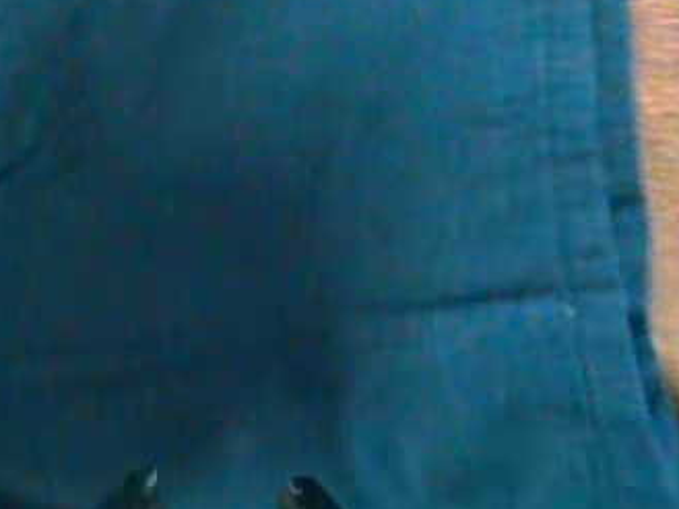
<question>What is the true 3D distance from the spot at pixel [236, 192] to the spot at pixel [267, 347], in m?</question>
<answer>0.050</answer>
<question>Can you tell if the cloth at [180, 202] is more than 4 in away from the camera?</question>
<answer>Yes</answer>
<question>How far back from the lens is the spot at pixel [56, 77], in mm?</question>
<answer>241</answer>
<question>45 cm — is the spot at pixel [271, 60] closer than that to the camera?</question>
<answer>Yes</answer>
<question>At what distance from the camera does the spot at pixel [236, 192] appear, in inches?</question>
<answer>8.4</answer>
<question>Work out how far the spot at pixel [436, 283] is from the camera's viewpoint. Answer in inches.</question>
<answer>7.6</answer>
